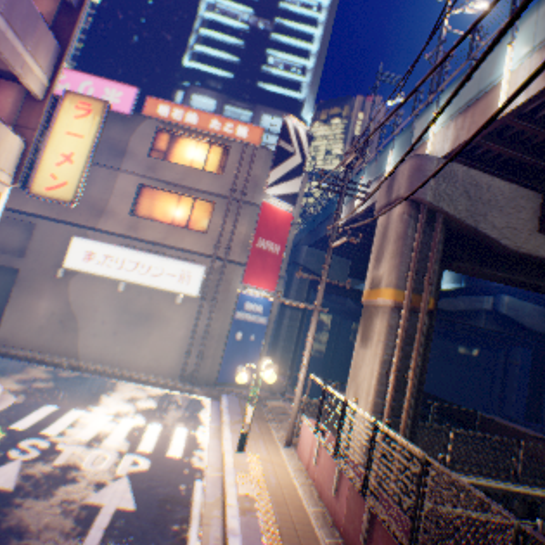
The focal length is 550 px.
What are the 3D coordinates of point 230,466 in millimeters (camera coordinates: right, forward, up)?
(-855, 14220, -4417)

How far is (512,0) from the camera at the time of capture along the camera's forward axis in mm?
12590

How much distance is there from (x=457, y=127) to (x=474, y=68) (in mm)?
13224

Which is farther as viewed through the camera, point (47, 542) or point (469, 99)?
point (469, 99)

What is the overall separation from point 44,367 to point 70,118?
11173 mm

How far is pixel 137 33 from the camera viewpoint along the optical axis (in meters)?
55.8

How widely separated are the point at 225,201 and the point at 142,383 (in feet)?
29.4

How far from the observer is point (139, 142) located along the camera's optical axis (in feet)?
90.0

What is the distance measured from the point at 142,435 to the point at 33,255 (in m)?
13.7

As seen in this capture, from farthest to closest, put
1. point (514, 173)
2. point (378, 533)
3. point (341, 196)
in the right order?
1. point (341, 196)
2. point (514, 173)
3. point (378, 533)

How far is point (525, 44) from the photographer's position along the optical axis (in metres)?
11.8

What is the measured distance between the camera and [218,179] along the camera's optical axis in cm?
2768

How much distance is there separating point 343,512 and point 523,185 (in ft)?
36.1

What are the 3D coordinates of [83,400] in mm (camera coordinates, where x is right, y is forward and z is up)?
(-5822, 19386, -3833)

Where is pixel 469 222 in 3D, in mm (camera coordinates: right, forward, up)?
(5989, 16064, 1559)

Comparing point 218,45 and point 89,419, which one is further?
point 218,45

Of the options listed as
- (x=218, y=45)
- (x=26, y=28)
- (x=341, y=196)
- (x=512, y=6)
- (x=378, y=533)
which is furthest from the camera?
(x=218, y=45)

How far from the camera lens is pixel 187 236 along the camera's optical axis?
27411 millimetres

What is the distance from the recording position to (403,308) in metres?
16.1

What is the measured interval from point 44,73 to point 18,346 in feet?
46.2

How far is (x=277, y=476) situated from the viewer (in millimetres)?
14124

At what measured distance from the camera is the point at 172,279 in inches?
1064
